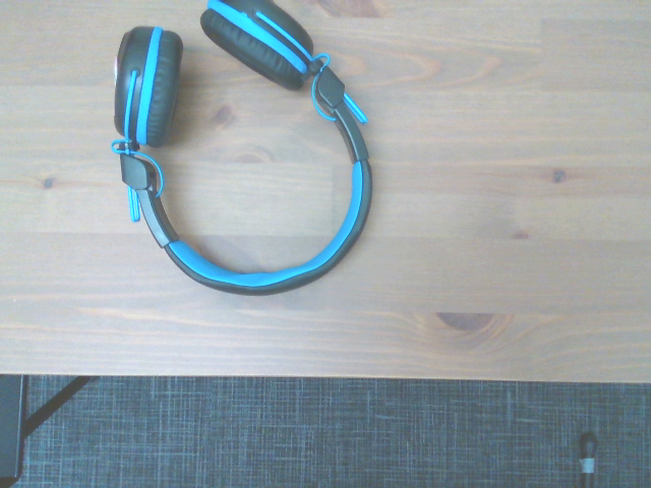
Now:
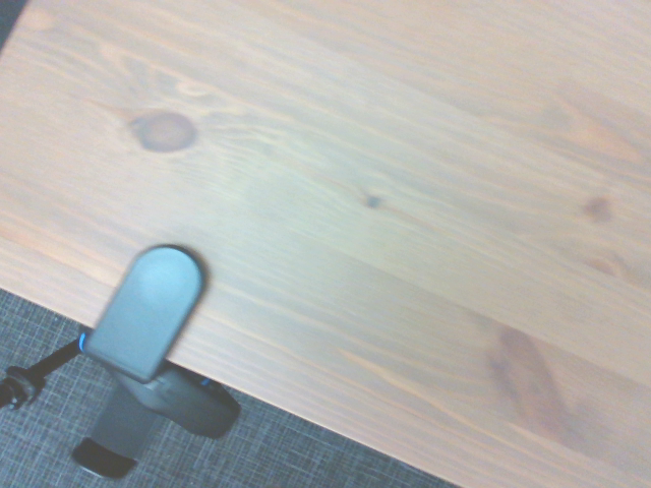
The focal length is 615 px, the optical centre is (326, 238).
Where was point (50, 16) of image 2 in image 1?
out of view
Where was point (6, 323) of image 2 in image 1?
out of view
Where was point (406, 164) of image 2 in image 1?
[59, 144]
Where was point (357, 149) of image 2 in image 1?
[21, 150]
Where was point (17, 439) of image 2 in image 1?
out of view
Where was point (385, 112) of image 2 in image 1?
[28, 113]
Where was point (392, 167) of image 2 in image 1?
[50, 151]
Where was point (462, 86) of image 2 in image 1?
[75, 70]
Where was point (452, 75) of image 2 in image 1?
[64, 65]
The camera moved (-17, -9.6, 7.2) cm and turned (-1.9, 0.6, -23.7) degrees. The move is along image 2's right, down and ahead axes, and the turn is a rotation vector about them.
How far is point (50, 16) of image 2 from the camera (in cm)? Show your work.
Match in image 1: out of view, so can't triangulate
Depth by eye ≈ 31.7 cm
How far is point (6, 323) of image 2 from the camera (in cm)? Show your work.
Match in image 1: out of view, so can't triangulate
Depth by eye ≈ 101.5 cm
